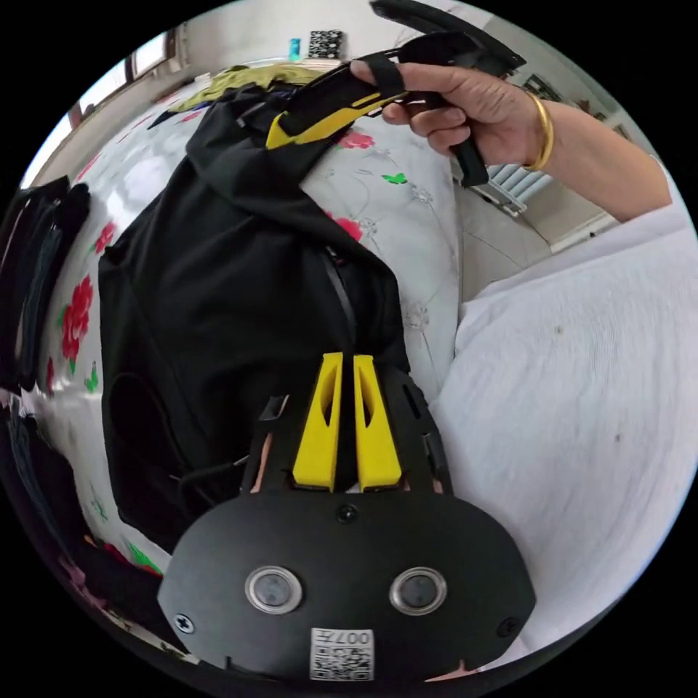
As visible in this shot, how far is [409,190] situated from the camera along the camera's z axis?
0.715 ft

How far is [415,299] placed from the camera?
19.0cm

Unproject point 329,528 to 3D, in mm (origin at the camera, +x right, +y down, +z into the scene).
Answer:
(-6, 45, 42)

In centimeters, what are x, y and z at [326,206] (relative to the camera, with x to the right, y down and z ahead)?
(-2.8, -16.7, 19.5)

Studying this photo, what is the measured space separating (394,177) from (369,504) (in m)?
0.34

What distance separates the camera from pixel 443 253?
21.0cm

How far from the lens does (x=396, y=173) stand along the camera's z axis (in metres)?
0.21

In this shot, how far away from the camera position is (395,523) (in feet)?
0.14

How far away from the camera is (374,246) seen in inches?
7.60

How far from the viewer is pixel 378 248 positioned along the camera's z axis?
0.634 feet

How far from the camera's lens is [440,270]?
0.20 m

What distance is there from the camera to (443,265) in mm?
207

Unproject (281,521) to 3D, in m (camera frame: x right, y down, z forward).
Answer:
(-0.019, 0.045, 0.042)
